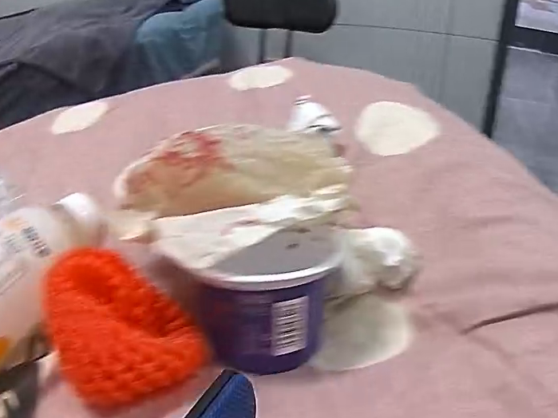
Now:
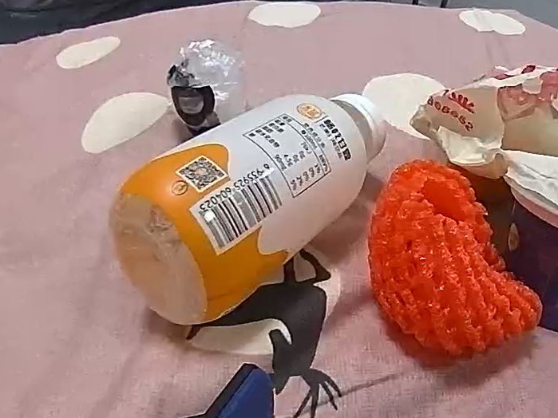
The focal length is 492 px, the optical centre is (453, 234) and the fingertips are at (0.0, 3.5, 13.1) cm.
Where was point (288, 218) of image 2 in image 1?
out of view
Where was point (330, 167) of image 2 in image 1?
[28, 266]
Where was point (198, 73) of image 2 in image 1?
out of view
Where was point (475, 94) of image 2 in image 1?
[148, 170]
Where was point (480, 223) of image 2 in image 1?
[135, 290]
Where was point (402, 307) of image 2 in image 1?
[63, 371]
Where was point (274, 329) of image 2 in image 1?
[5, 398]
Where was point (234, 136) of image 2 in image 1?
out of view
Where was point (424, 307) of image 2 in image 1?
[65, 370]
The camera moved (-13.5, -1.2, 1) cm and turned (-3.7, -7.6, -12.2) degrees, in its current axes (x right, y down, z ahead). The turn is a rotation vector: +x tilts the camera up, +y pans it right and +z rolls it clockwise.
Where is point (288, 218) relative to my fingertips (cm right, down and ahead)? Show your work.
Same point in image 1: out of view, so can't triangulate
Depth by eye ~ 16.5 cm
Right of the camera ~ -5.8 cm
Down from the camera ~ -0.6 cm
Offset = (right, down, depth) - fingertips = (-5.8, -0.6, 16.5) - (0.0, 3.5, 13.1) = (-5.8, -4.1, 3.4) cm
Would closing now pinch that exact spot? no
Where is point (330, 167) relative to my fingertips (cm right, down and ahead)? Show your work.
Same point in image 1: (28, 266)
Lens distortion: too large to triangulate
Depth by eye ~ 18.8 cm
Right of the camera = (x - centre x) * depth / focal length = (330 - 453) * 18.8 / 492 = -4.7 cm
Down from the camera = (y - centre y) * depth / focal length = (167 - 234) * 18.8 / 492 = -2.6 cm
Offset = (right, down, depth) - fingertips = (-4.7, -2.6, 18.8) - (0.0, 3.5, 13.1) = (-4.7, -6.1, 5.7) cm
Would closing now pinch that exact spot? no
